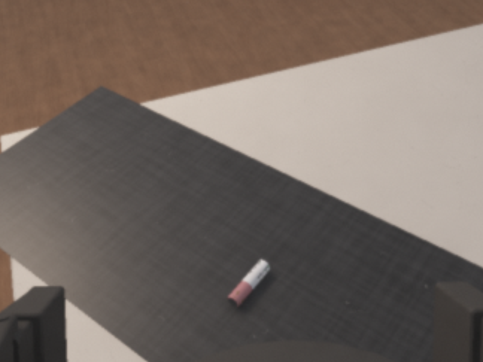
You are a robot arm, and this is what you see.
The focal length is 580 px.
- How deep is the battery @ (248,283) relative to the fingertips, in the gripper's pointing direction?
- 299 mm from the fingertips.
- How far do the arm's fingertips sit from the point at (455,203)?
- 425 mm in a straight line.
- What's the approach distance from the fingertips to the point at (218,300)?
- Around 301 mm forward.
